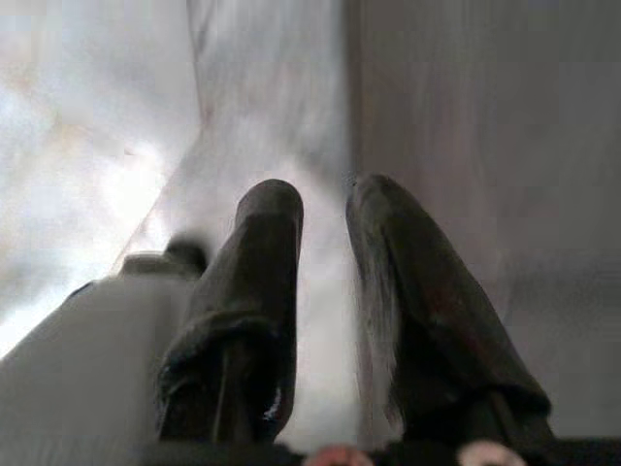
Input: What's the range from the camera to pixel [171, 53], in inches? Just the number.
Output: 23.7
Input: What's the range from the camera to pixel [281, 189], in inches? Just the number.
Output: 3.6
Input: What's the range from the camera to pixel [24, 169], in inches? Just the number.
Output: 22.3
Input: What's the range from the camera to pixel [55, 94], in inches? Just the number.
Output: 22.4
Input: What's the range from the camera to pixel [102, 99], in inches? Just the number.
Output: 22.8
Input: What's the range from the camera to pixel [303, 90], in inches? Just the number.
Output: 25.4
